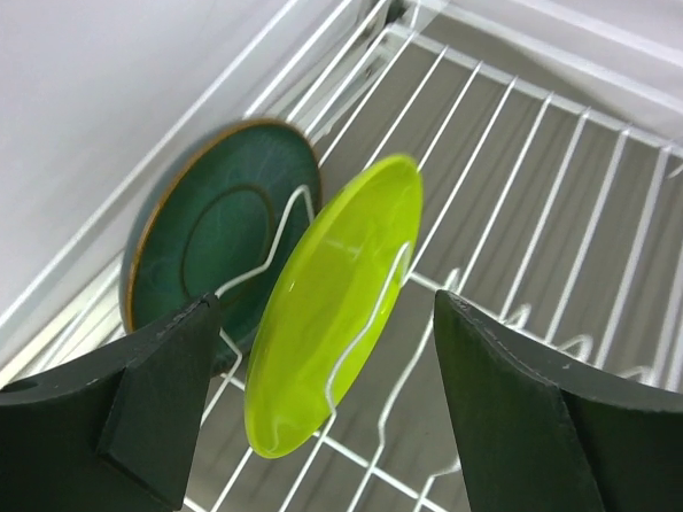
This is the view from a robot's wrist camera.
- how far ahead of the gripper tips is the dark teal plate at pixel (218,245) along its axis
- approximately 0.059 m
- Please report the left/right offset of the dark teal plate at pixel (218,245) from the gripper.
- 0.052 m to the left
